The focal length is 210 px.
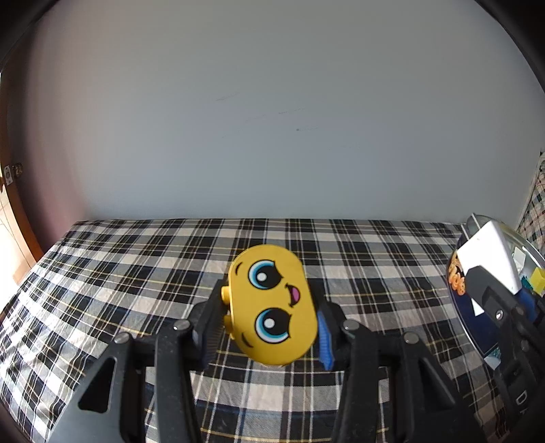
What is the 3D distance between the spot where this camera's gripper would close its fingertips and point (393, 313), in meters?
0.14

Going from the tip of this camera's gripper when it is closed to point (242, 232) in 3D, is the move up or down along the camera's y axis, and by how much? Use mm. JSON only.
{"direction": "up", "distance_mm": 36}

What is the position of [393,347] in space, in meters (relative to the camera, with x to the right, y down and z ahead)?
(0.052, 0.046, 0.064)

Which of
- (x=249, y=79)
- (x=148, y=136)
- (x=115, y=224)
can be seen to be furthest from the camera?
(x=115, y=224)

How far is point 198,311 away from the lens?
8.7 centimetres

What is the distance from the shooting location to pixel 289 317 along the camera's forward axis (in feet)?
0.28

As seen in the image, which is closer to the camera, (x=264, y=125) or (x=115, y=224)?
(x=264, y=125)

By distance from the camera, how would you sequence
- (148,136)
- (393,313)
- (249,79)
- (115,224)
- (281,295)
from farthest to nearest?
1. (115,224)
2. (148,136)
3. (249,79)
4. (393,313)
5. (281,295)

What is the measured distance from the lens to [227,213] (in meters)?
0.34

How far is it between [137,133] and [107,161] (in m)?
0.10

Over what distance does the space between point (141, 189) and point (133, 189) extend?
2.2 centimetres

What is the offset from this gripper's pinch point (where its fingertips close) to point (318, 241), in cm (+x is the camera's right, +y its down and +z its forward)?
(7.0, -2.3, 14.3)

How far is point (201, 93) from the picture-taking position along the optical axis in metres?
0.25

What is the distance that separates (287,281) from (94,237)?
389 millimetres

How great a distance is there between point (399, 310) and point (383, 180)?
0.694ft

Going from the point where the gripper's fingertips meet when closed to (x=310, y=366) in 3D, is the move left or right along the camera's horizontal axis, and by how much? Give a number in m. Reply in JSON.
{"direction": "right", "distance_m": 0.034}

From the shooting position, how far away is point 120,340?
6.0 centimetres

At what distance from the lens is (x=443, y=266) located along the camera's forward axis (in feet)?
0.69

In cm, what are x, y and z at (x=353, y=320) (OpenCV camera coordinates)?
(3.7, 3.7, 7.8)

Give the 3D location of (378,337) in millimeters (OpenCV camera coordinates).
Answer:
(46, 43, 69)

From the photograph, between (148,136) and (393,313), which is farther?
(148,136)

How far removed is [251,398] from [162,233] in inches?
10.50

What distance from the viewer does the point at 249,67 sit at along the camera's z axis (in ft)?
0.74

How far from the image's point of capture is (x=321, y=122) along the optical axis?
10.29 inches

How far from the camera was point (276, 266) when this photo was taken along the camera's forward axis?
0.10 metres

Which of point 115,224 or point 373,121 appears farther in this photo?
point 115,224

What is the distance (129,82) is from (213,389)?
1.440 feet
